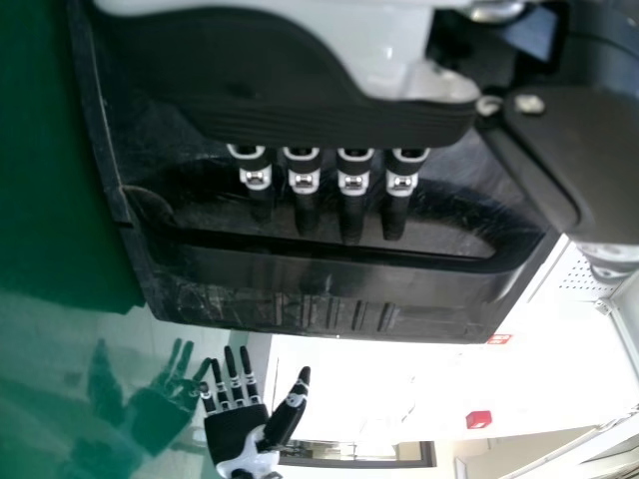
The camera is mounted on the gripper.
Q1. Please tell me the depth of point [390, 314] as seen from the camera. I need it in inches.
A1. 9.2 inches

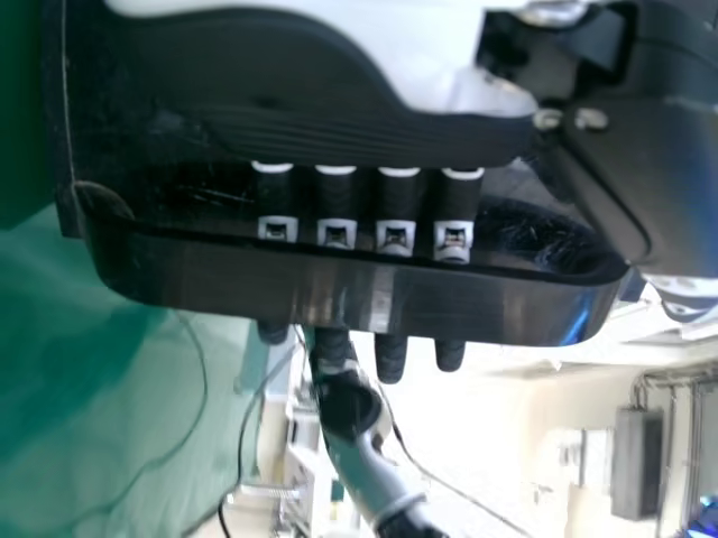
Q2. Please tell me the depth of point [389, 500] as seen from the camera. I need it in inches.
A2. 13.9 inches

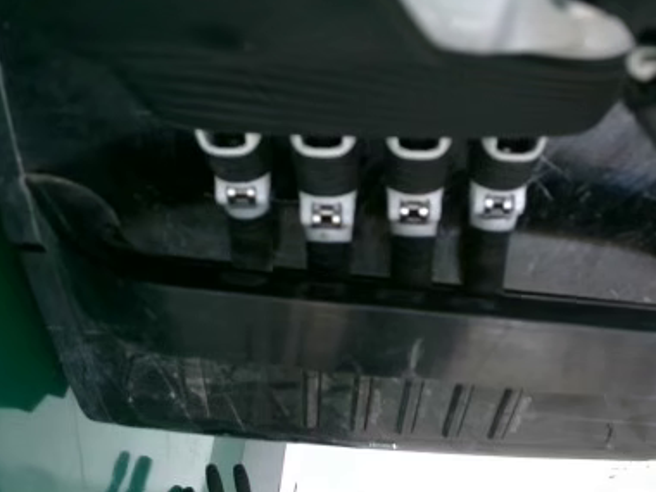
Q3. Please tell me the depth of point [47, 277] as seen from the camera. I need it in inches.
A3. 7.6 inches

